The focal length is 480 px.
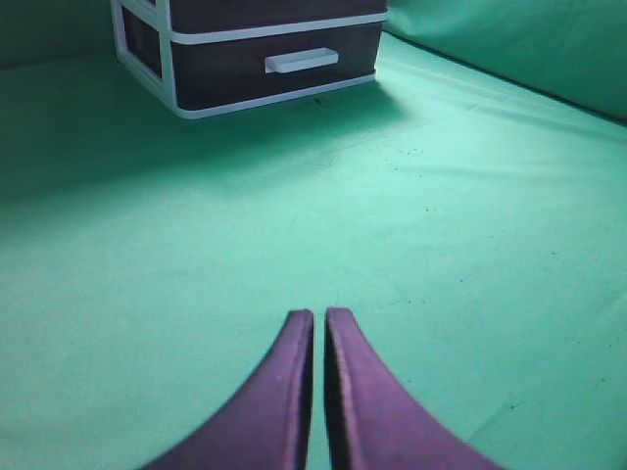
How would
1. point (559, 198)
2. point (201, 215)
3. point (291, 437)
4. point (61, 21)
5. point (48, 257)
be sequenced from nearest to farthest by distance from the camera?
point (291, 437)
point (48, 257)
point (201, 215)
point (559, 198)
point (61, 21)

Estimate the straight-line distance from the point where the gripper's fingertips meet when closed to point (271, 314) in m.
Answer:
0.255

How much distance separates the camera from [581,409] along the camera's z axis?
13.06 inches

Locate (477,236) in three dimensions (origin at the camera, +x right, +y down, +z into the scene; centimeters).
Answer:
(16.2, 1.7, 47.7)

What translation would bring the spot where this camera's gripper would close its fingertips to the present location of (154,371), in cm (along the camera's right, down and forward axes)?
(-10.7, 6.9, 19.9)

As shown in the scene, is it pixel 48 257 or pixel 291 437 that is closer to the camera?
pixel 291 437

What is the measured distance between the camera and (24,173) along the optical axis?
0.477 metres

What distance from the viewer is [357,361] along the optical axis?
0.091 metres

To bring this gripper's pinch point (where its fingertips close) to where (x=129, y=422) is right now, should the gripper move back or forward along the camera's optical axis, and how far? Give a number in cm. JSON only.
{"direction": "forward", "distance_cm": 17.1}

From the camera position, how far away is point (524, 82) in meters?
0.808

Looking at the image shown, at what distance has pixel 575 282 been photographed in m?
0.436

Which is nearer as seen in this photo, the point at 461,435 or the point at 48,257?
the point at 461,435

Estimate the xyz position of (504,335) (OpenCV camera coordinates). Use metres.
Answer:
(0.148, 0.091, 0.378)

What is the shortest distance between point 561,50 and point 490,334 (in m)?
0.560

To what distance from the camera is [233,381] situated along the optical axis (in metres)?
0.320

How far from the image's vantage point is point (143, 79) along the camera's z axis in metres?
0.669

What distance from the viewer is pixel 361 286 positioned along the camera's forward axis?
0.403 m

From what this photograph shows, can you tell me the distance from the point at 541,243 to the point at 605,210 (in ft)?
0.393

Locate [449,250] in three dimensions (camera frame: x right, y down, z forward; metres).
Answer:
(0.128, 0.030, 0.454)

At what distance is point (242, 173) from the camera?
0.521 metres

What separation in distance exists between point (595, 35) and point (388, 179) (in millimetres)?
421

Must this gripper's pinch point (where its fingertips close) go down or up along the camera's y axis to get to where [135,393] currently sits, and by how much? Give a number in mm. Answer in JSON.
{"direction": "down", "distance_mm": 78}

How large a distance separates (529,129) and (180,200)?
0.494m

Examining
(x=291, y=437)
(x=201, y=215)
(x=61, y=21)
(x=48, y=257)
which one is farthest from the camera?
(x=61, y=21)

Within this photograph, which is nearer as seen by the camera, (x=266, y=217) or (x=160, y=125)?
(x=266, y=217)

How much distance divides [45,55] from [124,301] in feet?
1.615

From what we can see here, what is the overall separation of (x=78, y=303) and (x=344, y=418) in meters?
0.337
